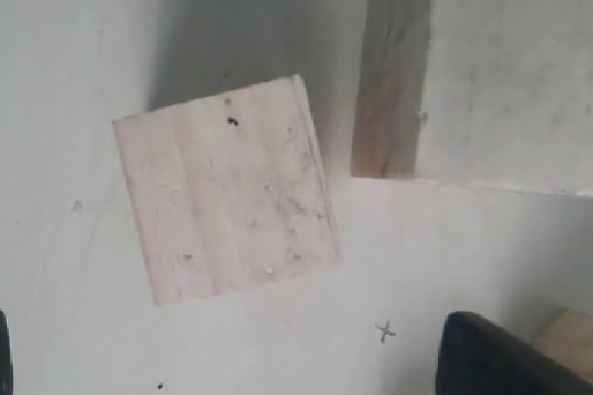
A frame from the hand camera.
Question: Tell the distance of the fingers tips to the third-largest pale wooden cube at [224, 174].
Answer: Approx. 0.063 m.

